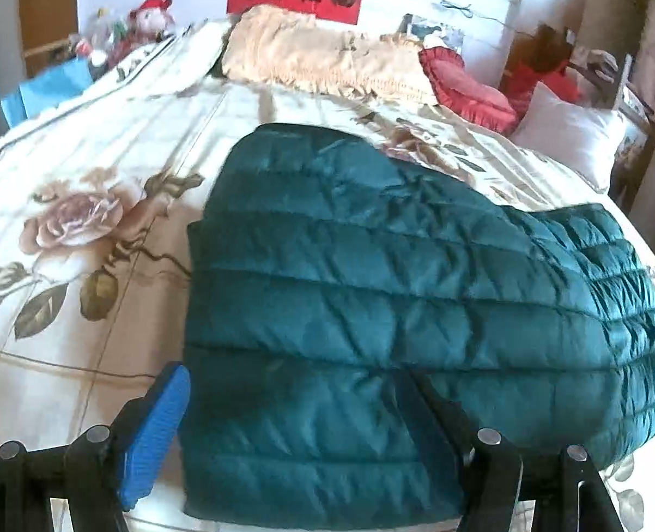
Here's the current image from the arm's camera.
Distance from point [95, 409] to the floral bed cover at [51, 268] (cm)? 16.8
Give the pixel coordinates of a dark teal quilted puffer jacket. [405, 312]
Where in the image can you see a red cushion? [465, 88]
